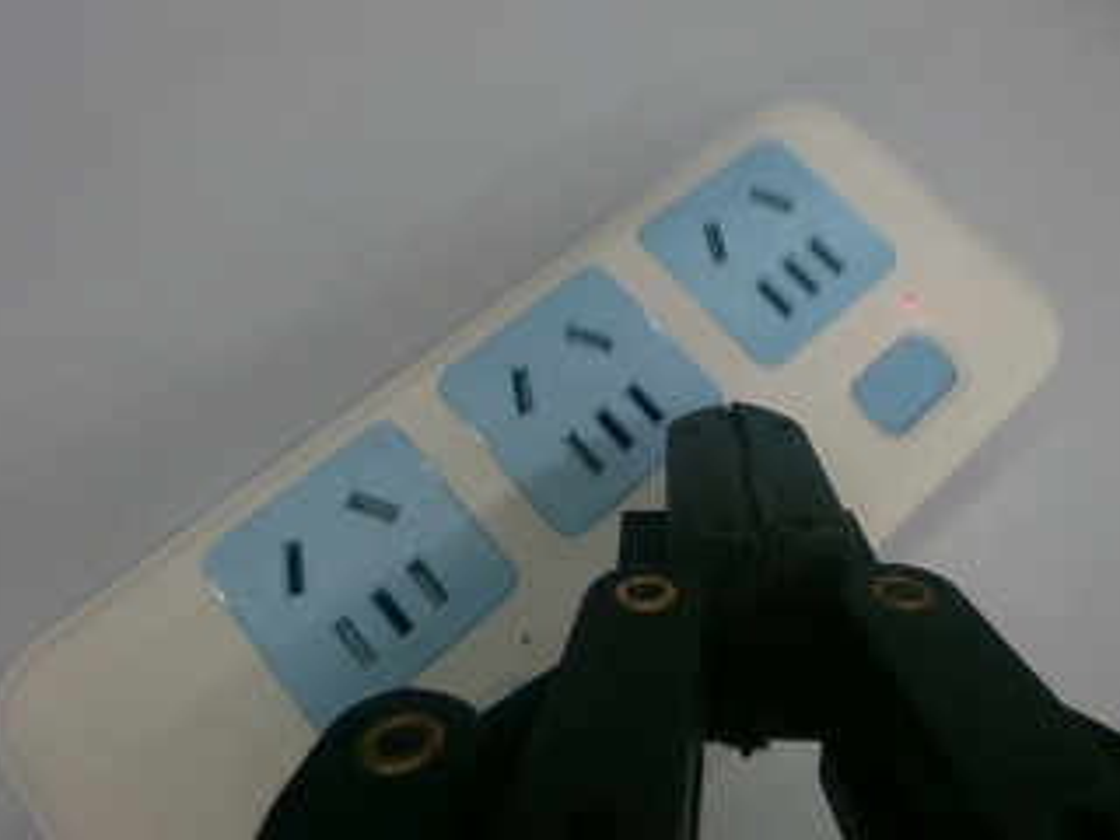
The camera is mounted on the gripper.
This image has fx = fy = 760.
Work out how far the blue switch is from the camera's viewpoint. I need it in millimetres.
125

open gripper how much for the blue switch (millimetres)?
12

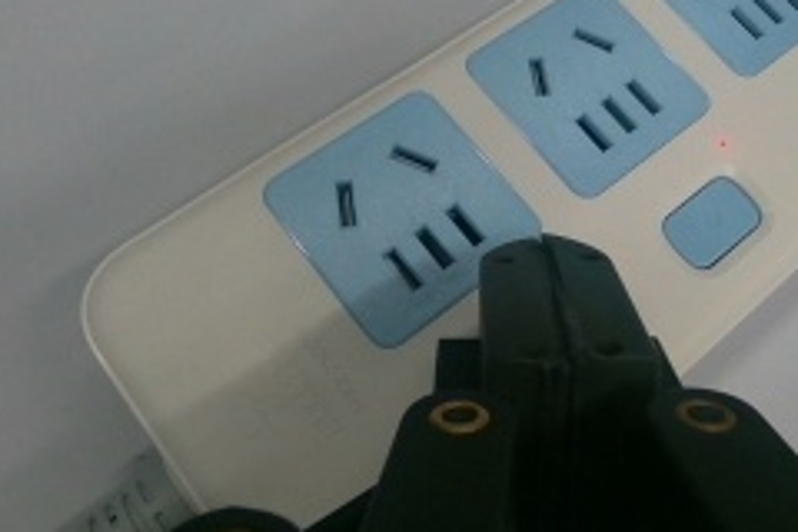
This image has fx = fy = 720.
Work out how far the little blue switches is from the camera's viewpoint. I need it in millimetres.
124

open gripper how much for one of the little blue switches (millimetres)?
11

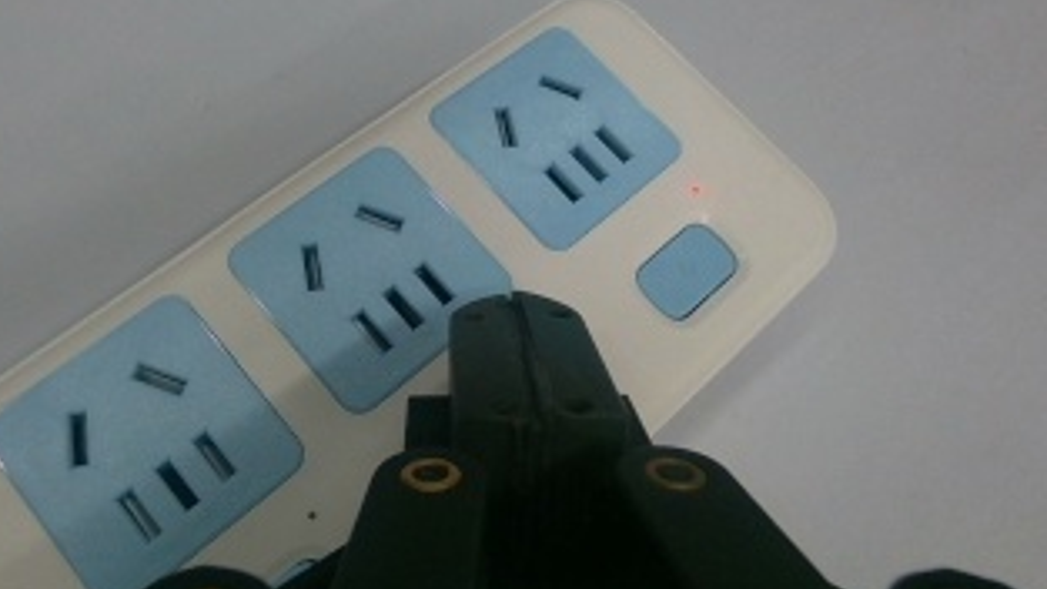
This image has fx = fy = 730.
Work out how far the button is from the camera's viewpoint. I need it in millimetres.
122

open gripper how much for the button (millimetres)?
11

